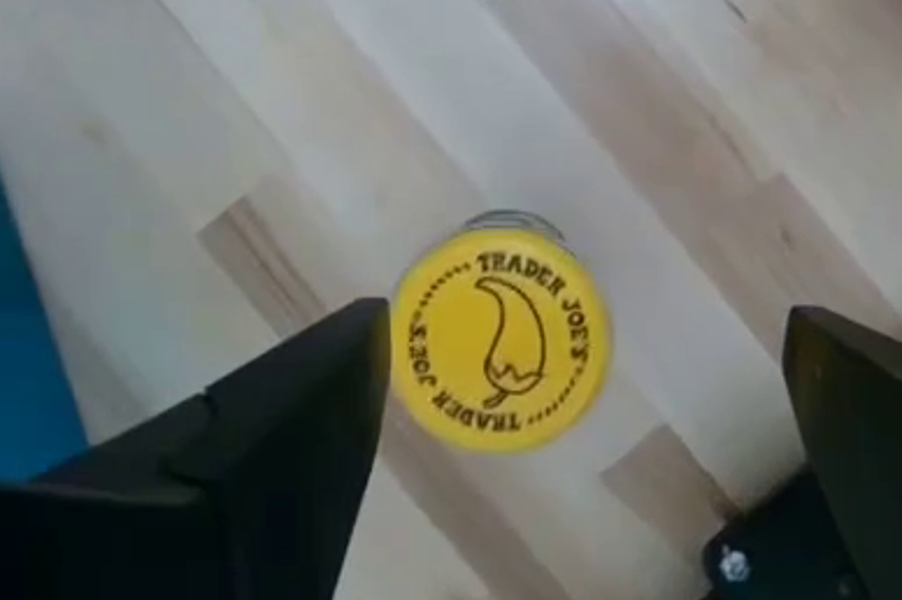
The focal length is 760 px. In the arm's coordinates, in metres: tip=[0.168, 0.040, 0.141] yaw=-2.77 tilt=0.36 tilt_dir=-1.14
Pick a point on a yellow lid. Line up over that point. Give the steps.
Yellow lid: pixel (498, 315)
Going straight down, the gripper lands at: (575, 294)
Gap right in the image: about -0.015 m
Gap up in the image: about -0.004 m
Image right, in the arm's axes = (cos(yaw), sin(yaw)) = (cos(-2.77), sin(-2.77)) = (-0.932, -0.363)
Image up, in the arm's axes = (-sin(yaw), cos(yaw)) = (0.363, -0.932)
Move = gap right * image right + gap up * image up = -0.015 * (-0.932, -0.363) + (-0.004) * (0.363, -0.932) = (0.013, 0.009) m
Goal = tip + move = (0.168, 0.040) + (0.013, 0.009) = (0.181, 0.049) m
Distance to move = sqrt(0.013^2 + 0.009^2) = 0.016 m
Lined up to begin with (within 0.02 m)? 0.016 < 0.02, so yes
